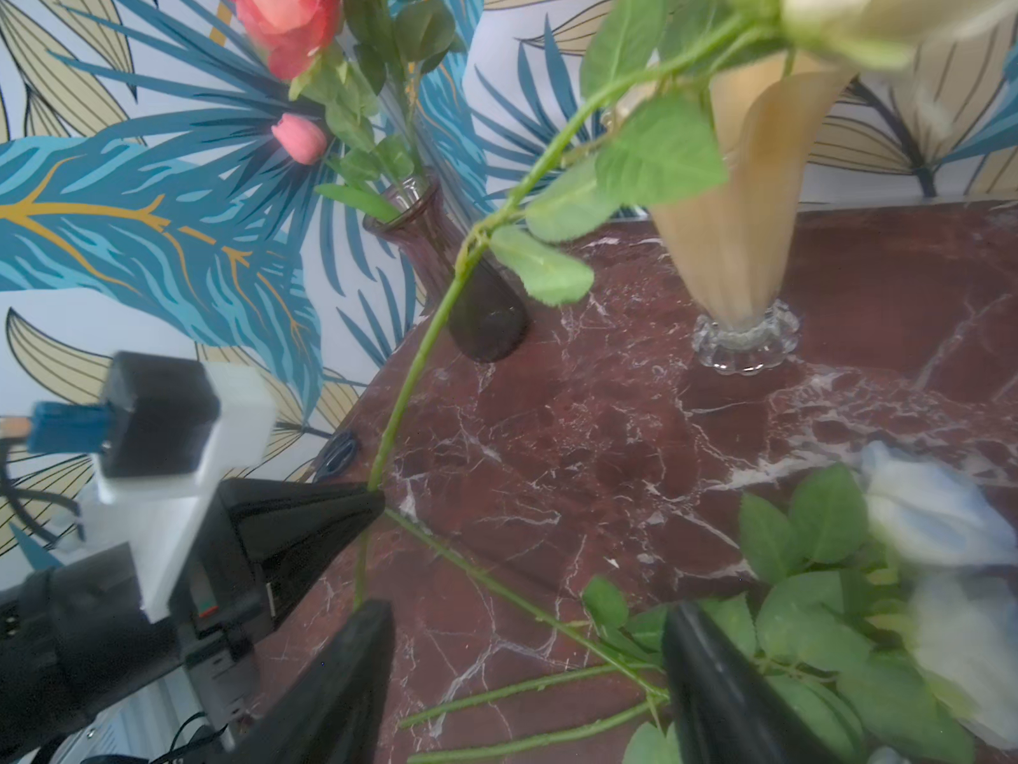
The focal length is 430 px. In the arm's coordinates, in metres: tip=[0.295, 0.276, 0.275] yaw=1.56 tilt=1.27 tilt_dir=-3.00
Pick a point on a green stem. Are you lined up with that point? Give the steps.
Green stem: at (579, 675)
Spot straight below the gripper: (710, 752)
Error right in the image: about -0.081 m
Error up in the image: about 0.043 m
Image right, in the arm's axes = (cos(yaw), sin(yaw)) = (cos(1.56), sin(1.56)) = (0.011, 1.000)
Image up, in the arm's axes = (-sin(yaw), cos(yaw)) = (-1.000, 0.011)
Move = error right * image right + error up * image up = -0.081 * (0.011, 1.000) + 0.043 * (-1.000, 0.011) = (-0.044, -0.081) m
Goal = tip + move = (0.295, 0.276) + (-0.044, -0.081) = (0.251, 0.195) m
Length of the move = sqrt((-0.044)^2 + (-0.081)^2) = 0.092 m
Lined up (within 0.02 m)? 0.092 >= 0.02, so no
